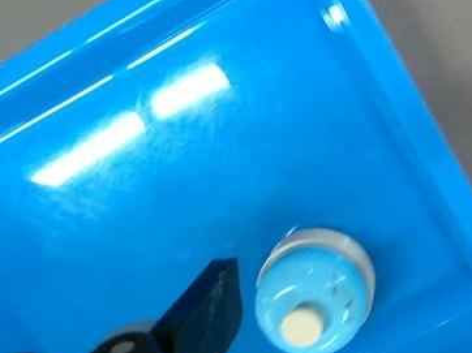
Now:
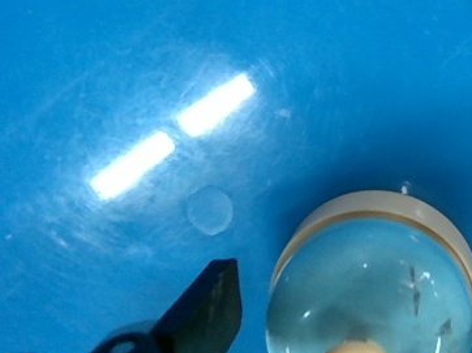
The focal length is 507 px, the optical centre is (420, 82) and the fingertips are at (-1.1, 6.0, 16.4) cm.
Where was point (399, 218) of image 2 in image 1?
[332, 246]
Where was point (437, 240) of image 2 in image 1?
[351, 258]
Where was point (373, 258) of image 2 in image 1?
[315, 268]
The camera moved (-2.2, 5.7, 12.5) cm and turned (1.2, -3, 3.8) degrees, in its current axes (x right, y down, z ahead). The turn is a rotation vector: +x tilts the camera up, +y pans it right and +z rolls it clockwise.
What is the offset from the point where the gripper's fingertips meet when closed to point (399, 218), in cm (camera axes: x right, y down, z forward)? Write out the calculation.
Same point in image 1: (332, 246)
Lens distortion: small
Without the rotation = (332, 246) rotated by (-1.2, 3, -3.8) degrees = (370, 261)
Parallax in y = 261 - 218 = 43 px
Pixels from centre = 261 - 82 = 179 px
Depth = (focal length × move down - pixels from centre × move ahead) / parallax = (507 × 5.7 - 179 × 12.5) / 43 = (2889.9 - 2237.5) / 43 = 652.4 / 43 = 15.2 cm
Right of the camera = (x - centre x) × depth / focal length = (399 - 420) × 15.2 / 507 = -0.6 cm
Down from the camera = (y - centre y) × depth / focal length = (218 - 82) × 15.2 / 507 = 4.1 cm
Offset = (right, down, depth) - fingertips = (-0.6, 4.1, 15.2) - (-1.1, 6.0, 16.4) = (0.5, -1.9, -1.2) cm
Between the fingers? no
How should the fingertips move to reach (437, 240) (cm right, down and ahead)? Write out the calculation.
Same point in image 1: (351, 258)
Lens distortion: too large to triangulate
Depth ≈ 14.5 cm
Right of the camera = (x - centre x) × depth / focal length = (437 - 420) × 14.5 / 507 = 0.5 cm
Down from the camera = (y - centre y) × depth / focal length = (240 - 82) × 14.5 / 507 = 4.5 cm
Offset = (right, down, depth) - fingertips = (0.5, 4.5, 14.5) - (-1.1, 6.0, 16.4) = (1.6, -1.5, -1.9) cm
Between the fingers? maybe
